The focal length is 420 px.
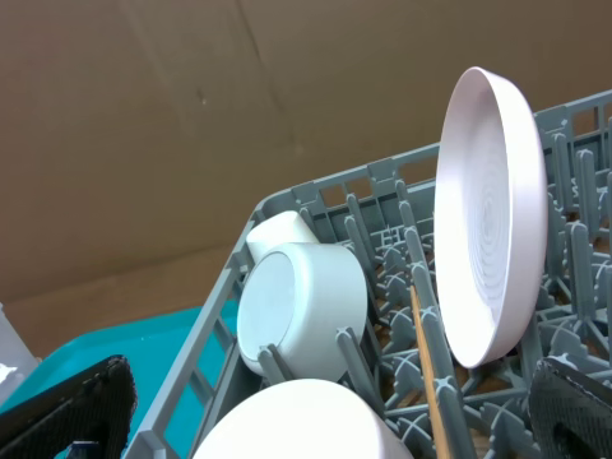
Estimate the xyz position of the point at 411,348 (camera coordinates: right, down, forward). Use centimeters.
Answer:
(9.1, 10.3, 35.1)

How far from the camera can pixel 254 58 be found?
0.564 meters

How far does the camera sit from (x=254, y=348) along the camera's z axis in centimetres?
29.8

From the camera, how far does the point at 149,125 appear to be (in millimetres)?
638

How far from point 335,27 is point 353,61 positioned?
1.88 inches

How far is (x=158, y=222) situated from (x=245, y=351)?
1.552 ft

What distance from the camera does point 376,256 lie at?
18.39 inches

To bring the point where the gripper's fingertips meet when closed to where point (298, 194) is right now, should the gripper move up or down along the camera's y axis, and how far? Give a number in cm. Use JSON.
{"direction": "up", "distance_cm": 7.7}

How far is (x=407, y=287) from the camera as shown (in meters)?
0.388

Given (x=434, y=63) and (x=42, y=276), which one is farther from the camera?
(x=42, y=276)

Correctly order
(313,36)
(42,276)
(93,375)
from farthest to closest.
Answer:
1. (42,276)
2. (313,36)
3. (93,375)

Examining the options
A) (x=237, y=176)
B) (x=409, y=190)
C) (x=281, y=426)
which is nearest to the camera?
(x=281, y=426)

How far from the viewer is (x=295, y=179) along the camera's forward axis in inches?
25.07

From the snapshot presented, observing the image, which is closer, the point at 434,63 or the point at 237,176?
the point at 434,63

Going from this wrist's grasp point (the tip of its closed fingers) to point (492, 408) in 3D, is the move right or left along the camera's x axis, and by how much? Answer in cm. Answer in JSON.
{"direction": "right", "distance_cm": 11.2}

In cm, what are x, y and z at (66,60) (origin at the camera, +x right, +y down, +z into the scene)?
(-34.4, -24.4, 61.3)

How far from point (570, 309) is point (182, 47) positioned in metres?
0.553

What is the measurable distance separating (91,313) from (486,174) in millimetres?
618

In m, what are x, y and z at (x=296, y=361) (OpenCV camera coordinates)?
(-0.006, 0.087, 0.274)

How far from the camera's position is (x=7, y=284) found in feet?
2.824

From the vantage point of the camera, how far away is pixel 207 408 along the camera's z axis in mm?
279

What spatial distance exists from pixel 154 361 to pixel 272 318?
241 mm

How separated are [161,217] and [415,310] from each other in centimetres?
51.2

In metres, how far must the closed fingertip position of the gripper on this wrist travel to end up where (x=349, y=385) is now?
0.206

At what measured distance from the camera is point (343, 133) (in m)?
0.590

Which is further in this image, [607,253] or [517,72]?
[517,72]

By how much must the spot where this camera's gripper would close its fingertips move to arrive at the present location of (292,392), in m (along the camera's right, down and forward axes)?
(-0.012, 0.052, 0.125)
